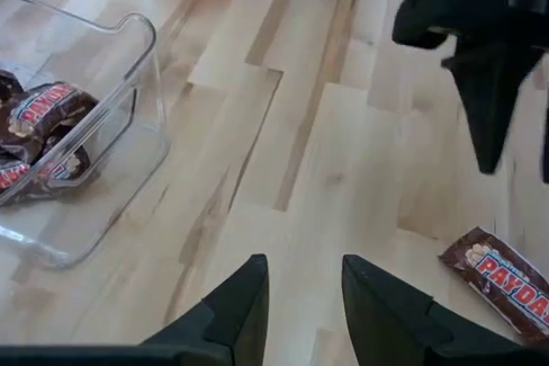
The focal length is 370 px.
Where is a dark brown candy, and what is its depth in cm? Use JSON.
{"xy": [496, 270], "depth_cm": 25.2}
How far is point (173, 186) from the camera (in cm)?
30.1
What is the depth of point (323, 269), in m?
0.271
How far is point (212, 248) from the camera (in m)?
0.276
